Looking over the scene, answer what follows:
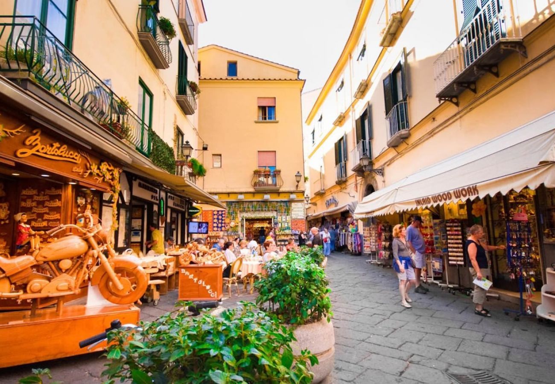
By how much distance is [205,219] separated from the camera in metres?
16.9

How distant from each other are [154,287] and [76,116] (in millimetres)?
3254

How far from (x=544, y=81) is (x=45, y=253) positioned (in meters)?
7.64

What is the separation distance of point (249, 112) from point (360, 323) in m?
15.9

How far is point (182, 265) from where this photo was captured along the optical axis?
19.4 feet

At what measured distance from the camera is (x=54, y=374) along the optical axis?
3.03 m

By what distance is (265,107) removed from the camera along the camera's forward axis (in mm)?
19141

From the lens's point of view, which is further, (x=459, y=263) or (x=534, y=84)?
(x=459, y=263)

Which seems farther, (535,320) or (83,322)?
(535,320)

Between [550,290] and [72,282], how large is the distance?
254 inches

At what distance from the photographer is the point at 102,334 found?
1539mm

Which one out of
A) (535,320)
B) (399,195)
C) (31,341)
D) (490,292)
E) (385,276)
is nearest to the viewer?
(31,341)

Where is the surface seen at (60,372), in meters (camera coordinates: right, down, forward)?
(-2.15, 1.79, 3.08)

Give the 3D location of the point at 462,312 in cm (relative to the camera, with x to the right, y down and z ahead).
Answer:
(314, 205, 528)

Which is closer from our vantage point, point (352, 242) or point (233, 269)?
point (233, 269)

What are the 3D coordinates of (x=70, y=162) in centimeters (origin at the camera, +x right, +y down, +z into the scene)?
(-292, -41, 439)

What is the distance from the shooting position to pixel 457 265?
7180mm

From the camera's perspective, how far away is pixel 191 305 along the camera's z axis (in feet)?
6.11

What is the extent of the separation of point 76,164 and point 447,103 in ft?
27.3

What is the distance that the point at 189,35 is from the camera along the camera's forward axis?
12625mm

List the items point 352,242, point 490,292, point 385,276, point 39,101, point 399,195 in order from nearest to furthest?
point 39,101 < point 490,292 < point 399,195 < point 385,276 < point 352,242

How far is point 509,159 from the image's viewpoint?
4484 mm

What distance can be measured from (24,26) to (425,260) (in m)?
9.03
